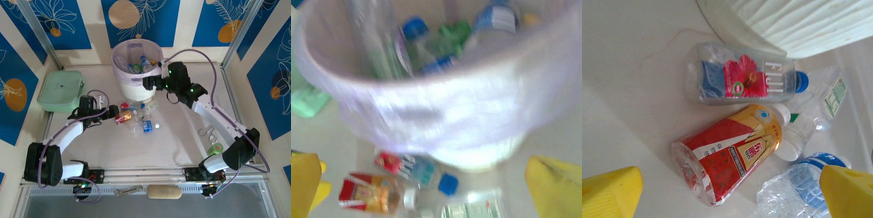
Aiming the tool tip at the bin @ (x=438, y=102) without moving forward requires 0.3in to the right and 0.4in up.
